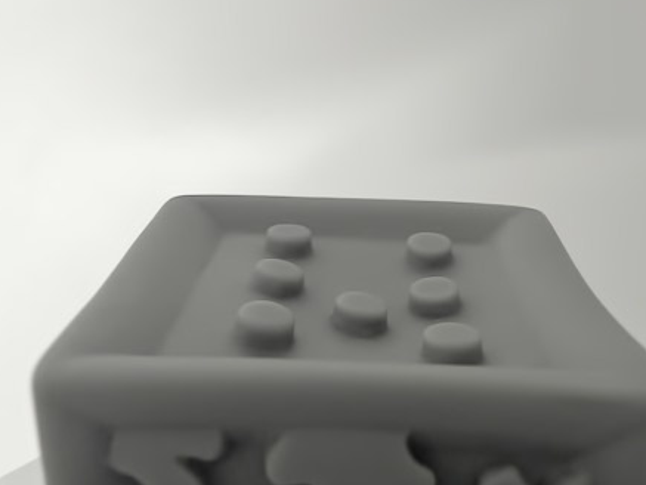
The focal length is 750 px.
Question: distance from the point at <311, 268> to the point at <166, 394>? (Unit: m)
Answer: 0.028 m

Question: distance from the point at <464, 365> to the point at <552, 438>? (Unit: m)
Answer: 0.010 m

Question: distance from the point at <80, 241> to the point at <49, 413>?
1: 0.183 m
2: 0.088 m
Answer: 1

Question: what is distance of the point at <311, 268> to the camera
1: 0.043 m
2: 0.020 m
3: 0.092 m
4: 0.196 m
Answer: 3

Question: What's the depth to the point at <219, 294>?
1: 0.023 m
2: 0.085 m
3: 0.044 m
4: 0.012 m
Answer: 2

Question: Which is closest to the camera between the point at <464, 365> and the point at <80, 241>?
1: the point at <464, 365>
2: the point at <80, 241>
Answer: 1

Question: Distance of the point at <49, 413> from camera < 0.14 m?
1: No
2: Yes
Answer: 2

